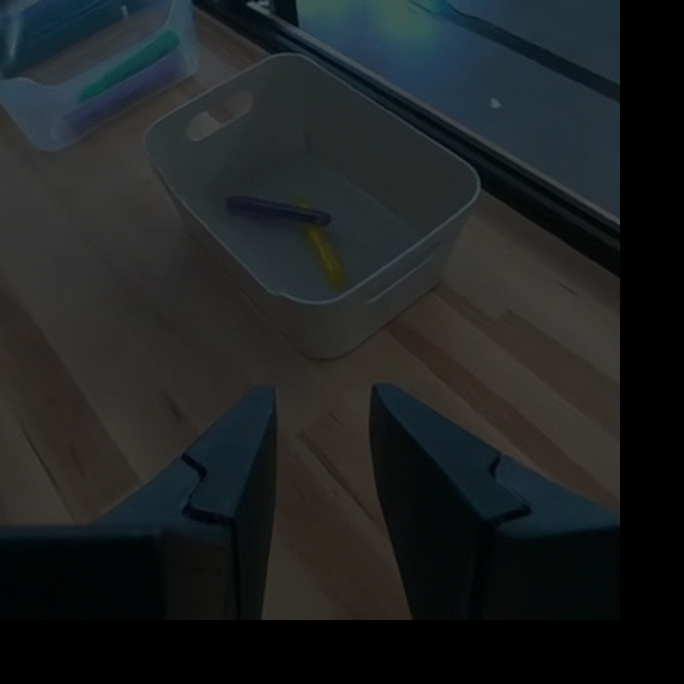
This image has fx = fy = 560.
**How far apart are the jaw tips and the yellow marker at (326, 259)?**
I'd put it at 28.7 cm.

